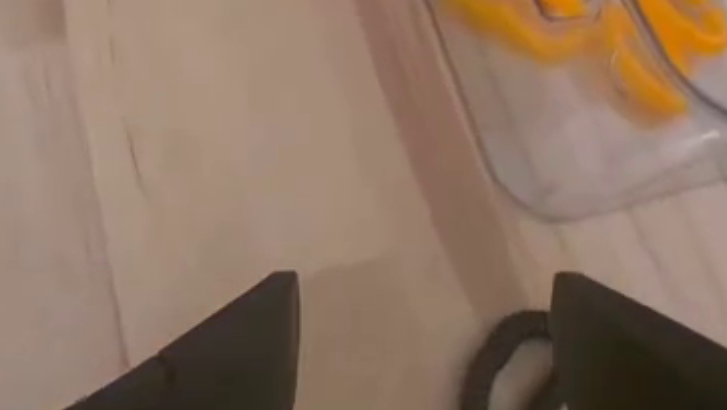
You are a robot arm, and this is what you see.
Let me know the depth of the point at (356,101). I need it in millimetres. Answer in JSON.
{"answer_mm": 252}
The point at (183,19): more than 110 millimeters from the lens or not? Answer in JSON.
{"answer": true}
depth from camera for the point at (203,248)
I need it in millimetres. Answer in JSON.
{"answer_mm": 219}
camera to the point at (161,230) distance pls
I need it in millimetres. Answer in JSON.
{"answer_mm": 217}
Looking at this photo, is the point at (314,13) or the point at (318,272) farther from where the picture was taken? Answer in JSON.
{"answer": "point at (314,13)"}
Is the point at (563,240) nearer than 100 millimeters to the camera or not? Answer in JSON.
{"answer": false}
